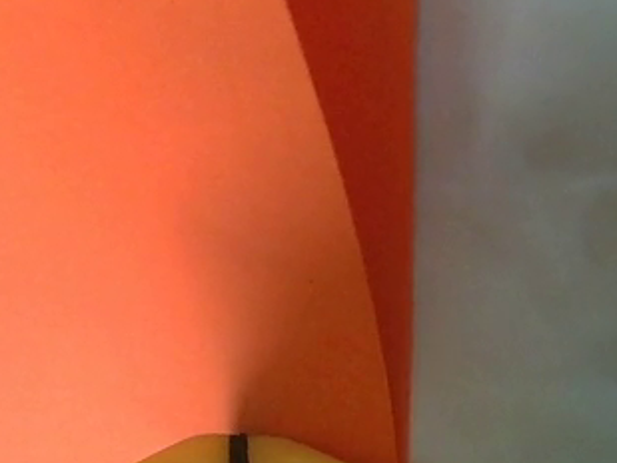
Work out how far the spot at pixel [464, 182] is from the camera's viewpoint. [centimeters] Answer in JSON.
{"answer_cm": 7}
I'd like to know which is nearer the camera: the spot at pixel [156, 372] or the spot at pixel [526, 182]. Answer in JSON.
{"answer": "spot at pixel [526, 182]"}
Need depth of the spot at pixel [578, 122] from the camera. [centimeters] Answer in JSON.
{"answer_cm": 6}
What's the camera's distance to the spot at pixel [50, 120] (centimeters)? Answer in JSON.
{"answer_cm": 9}
